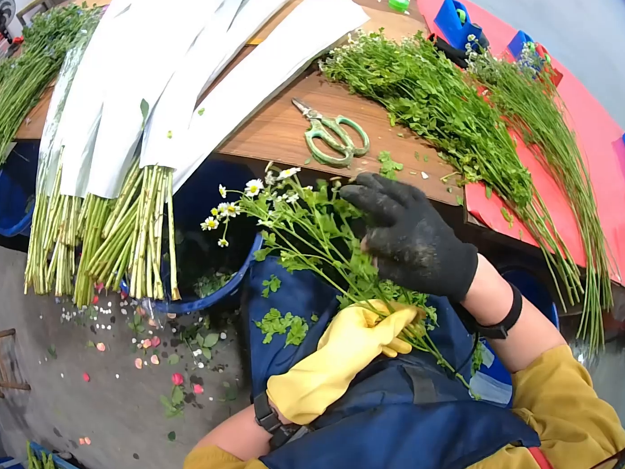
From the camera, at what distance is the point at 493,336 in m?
0.254

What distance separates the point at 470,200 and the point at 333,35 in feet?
1.335

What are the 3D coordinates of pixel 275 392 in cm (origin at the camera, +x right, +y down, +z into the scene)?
(-3.9, 18.5, 28.2)

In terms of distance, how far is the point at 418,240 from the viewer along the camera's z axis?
25.0cm

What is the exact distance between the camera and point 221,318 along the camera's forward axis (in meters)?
1.015

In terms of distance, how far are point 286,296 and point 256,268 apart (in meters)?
0.094

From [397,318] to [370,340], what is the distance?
0.138ft

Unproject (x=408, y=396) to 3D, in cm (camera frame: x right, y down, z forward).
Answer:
(11.8, 18.6, 26.8)

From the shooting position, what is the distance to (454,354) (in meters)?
0.426

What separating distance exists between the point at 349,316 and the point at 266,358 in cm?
21.2

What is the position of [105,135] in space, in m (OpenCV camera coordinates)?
(-0.301, -0.150, 0.304)

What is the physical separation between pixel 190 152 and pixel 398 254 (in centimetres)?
32.0

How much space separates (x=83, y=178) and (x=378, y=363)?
0.559 m

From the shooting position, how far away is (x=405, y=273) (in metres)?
0.271

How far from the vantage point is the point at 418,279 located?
0.848 feet

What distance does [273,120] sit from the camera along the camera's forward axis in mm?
435

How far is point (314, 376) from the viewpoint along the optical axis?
27.7 cm

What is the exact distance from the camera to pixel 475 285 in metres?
0.241
